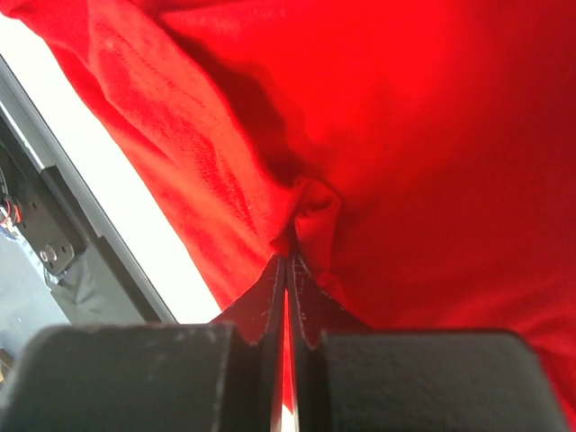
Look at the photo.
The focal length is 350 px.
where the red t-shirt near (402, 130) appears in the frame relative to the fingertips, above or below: above
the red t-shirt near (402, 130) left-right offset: 38 mm to the right
